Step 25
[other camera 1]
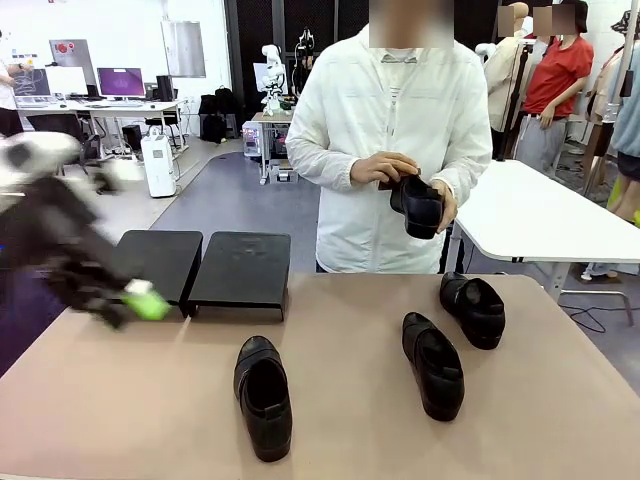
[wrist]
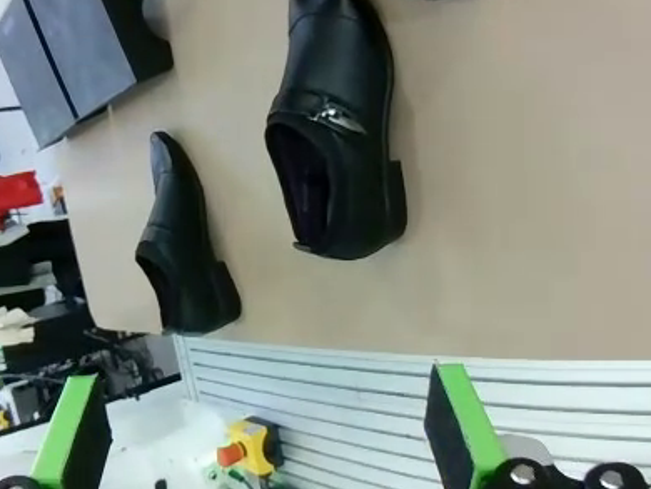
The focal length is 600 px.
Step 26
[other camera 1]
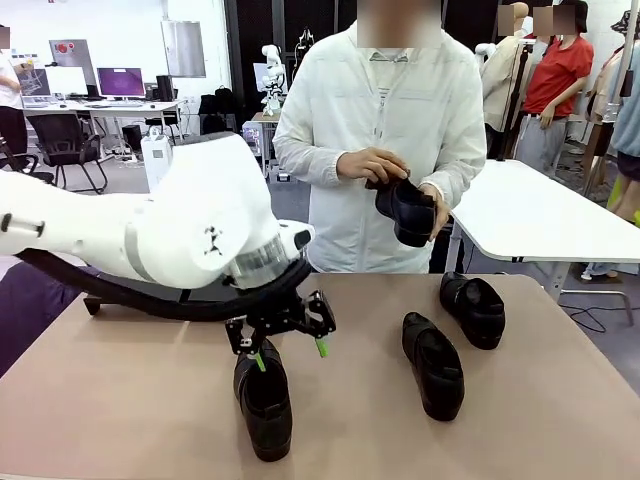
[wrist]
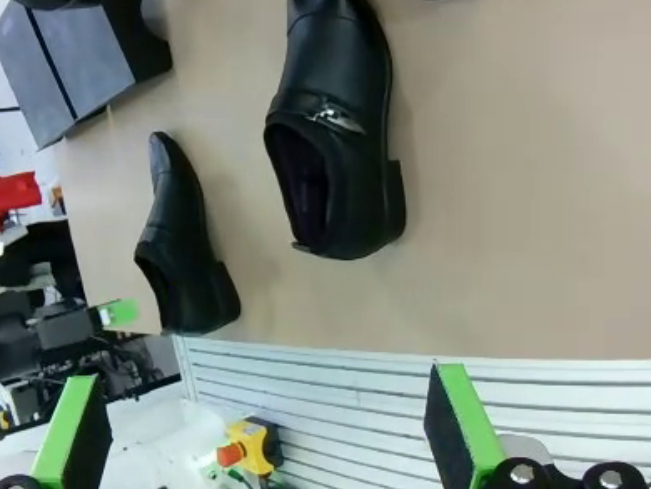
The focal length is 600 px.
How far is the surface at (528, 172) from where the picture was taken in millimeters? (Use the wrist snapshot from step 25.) 437 mm
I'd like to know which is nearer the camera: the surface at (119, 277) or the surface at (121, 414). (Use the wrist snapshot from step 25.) the surface at (119, 277)
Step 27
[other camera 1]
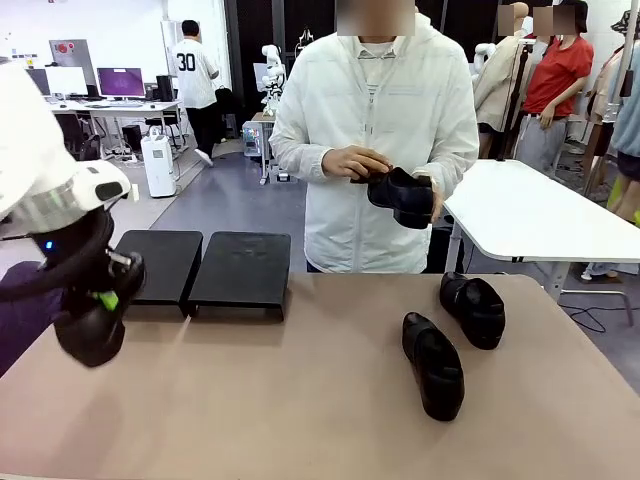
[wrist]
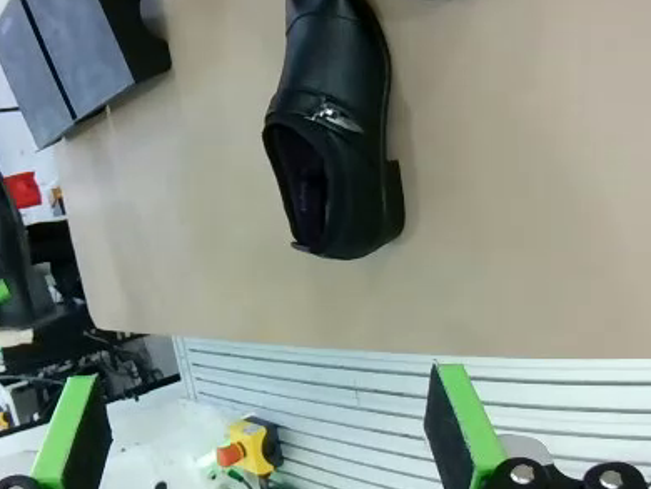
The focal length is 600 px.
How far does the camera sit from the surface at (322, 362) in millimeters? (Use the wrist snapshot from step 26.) 878 mm
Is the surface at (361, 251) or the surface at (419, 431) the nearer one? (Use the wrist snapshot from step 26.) the surface at (361, 251)
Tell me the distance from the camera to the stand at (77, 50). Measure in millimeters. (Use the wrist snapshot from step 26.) 779 mm
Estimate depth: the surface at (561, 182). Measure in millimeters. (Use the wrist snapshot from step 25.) 419 mm
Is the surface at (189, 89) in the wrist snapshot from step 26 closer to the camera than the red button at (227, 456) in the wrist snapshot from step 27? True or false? true
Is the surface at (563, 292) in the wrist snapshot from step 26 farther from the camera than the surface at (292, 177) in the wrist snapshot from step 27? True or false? false
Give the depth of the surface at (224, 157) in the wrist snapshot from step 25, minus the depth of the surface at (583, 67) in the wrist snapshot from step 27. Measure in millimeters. 326 mm
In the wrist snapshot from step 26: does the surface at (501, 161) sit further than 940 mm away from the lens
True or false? false
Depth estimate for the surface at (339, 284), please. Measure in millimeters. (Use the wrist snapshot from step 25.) 613 mm
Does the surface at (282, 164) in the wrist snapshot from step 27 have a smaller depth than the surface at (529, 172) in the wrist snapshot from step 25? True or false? false
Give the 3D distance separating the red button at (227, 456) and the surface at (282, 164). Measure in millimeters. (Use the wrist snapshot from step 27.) 629 mm
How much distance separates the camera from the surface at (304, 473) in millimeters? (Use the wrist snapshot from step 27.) 978 mm
